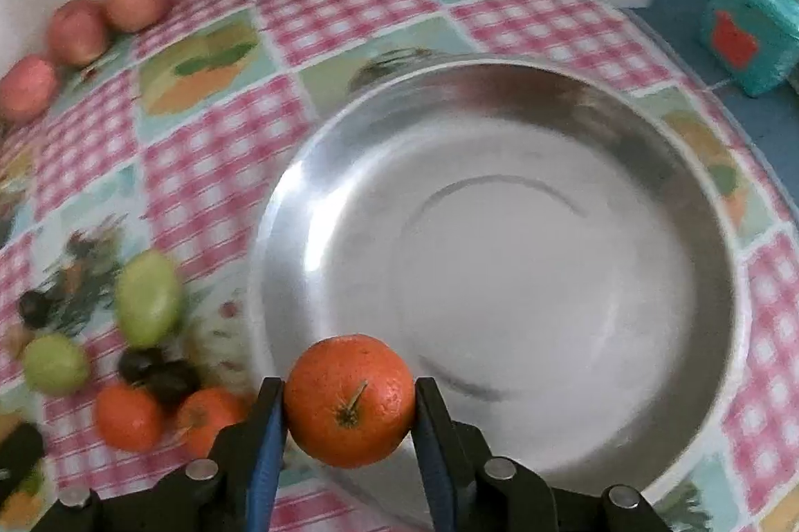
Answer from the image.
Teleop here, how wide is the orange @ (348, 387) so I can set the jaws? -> 34 millimeters
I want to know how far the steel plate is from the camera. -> 206 millimeters
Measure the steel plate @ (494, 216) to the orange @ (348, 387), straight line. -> 141 millimeters
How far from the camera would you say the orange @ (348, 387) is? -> 103 millimeters
